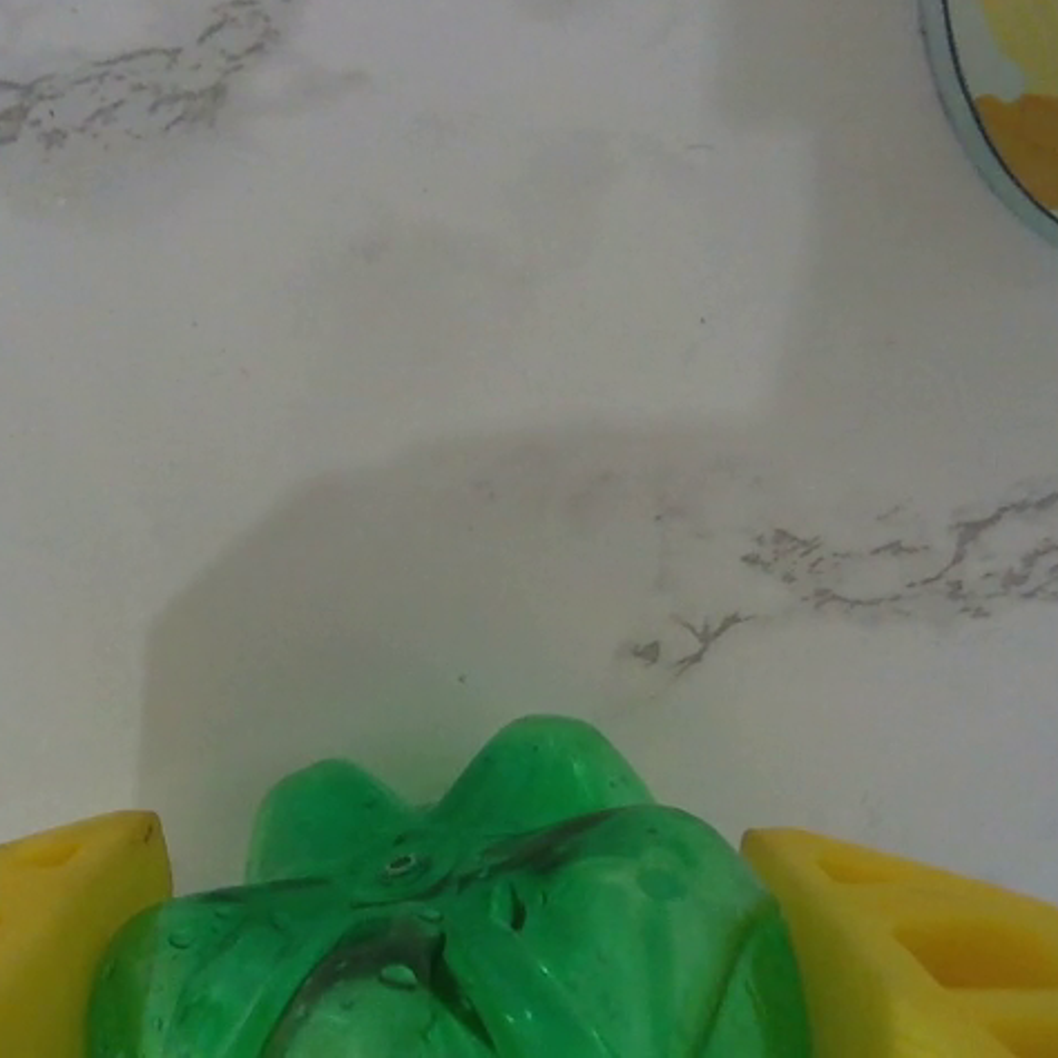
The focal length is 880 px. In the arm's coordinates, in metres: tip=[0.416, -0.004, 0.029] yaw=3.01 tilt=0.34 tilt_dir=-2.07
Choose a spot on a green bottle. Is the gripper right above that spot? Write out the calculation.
Green bottle: at (554, 914)
Where the gripper would land: (436, 799)
Offset right in the image ≈ 0.004 m
Offset up in the image ≈ 0.010 m (as if seen from straight overhead; perspective puts the point's pixel below the landing spot)
Image right, in the arm's axes = (cos(yaw), sin(yaw)) = (cos(3.01), sin(3.01)) = (-0.991, 0.131)
Image up, in the arm's axes = (-sin(yaw), cos(yaw)) = (-0.131, -0.991)
Move = offset right × image right + offset up × image up = 0.004 × (-0.991, 0.131) + 0.010 × (-0.131, -0.991) = (-0.005, -0.009) m
New position = tip + move = (0.416, -0.004) + (-0.005, -0.009) = (0.411, -0.013) m
Distance to move = √((-0.005)² + (-0.009)²) = 0.010 m
Lined up (within 0.02 m)? 0.010 < 0.02, so yes
